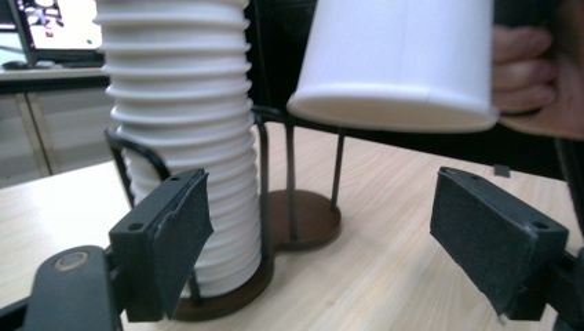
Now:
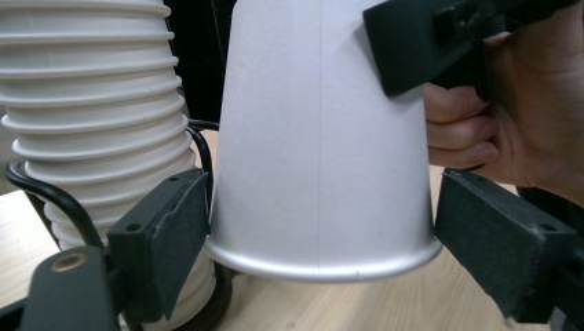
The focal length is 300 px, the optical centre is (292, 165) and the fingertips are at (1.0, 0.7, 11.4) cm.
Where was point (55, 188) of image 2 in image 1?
[146, 148]
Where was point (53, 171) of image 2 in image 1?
[143, 134]
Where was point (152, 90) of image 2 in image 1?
[229, 69]
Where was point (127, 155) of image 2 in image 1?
[205, 125]
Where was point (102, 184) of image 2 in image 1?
[183, 148]
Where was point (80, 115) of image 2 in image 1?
[172, 86]
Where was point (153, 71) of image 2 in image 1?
[231, 53]
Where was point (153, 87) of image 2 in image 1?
[230, 67]
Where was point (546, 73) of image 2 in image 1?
out of view
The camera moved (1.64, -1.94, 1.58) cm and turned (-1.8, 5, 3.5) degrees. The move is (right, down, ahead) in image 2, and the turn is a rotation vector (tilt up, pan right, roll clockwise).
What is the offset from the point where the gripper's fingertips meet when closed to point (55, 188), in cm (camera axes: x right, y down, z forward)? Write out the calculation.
Same point in image 1: (146, 148)
Lens distortion: small
With the camera's turn undone = (146, 148) rotated by (1.8, -5, -3.5) degrees = (111, 148)
Disparity in x = 111 - 55 = 56 px
Pixels from centre = 111 - 292 = -181 px
Depth = (focal length * move right - pixels from centre * move ahead) / disparity = (300 * 1.64 - (-181) * 1.58) / 56 = (492 - (-285.98)) / 56 = 777.98 / 56 = 13.9 cm
Right of the camera = (x - centre x) * depth / focal length = (55 - 292) * 13.9 / 300 = -11.0 cm
Down from the camera = (y - centre y) * depth / focal length = (188 - 165) * 13.9 / 300 = 1.1 cm
From the fingertips = (right, down, depth) - fingertips = (-11.0, 1.1, 13.9) - (1.0, 0.7, 11.4) = (-12.0, 0.4, 2.5) cm
If I closed now, would that point be between the fingertips? no
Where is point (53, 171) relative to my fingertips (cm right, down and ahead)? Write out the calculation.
Same point in image 1: (143, 134)
Lens distortion: small
With the camera's turn undone = (143, 134) rotated by (1.8, -5, -3.5) degrees = (106, 133)
Disparity in x = 106 - 53 = 53 px
Pixels from centre = 106 - 292 = -186 px
Depth = (focal length * move right - pixels from centre * move ahead) / disparity = (300 * 1.64 - (-186) * 1.58) / 53 = (492 - (-293.88)) / 53 = 785.88 / 53 = 14.8 cm
Right of the camera: about -12.0 cm
Down from the camera: about 0.3 cm
From the fingertips = (right, down, depth) - fingertips = (-12.0, 0.3, 14.8) - (1.0, 0.7, 11.4) = (-13.0, -0.4, 3.4) cm
If I closed now, would that point be between the fingertips? no
